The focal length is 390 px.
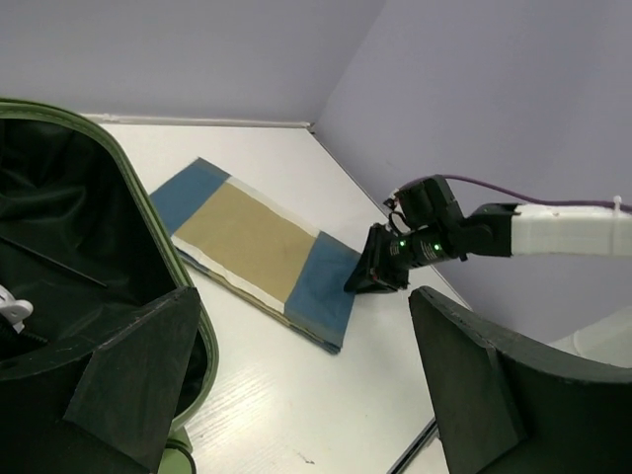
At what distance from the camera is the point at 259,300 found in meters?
0.571

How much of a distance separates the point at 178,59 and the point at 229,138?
17.7 centimetres

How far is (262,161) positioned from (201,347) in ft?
1.709

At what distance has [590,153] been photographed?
691 mm

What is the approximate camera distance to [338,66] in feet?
3.175

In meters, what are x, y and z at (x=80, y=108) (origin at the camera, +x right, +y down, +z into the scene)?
(-0.417, -0.235, 0.669)

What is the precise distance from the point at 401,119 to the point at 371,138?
0.308ft

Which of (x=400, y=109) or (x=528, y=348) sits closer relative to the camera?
(x=528, y=348)

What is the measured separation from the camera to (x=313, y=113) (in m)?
1.067

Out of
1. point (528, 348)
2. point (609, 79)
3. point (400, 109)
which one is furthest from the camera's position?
point (400, 109)

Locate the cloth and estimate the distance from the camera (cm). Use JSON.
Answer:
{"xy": [246, 237], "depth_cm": 64.6}

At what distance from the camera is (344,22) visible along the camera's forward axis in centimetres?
85.7

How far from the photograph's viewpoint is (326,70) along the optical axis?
95.5cm

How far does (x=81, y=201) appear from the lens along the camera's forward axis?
49.6 cm

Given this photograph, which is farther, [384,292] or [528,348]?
[384,292]

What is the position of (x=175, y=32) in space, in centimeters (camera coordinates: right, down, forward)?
(-24.7, -36.2, 65.8)

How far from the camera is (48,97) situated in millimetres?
624

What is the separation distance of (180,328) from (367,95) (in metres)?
0.942
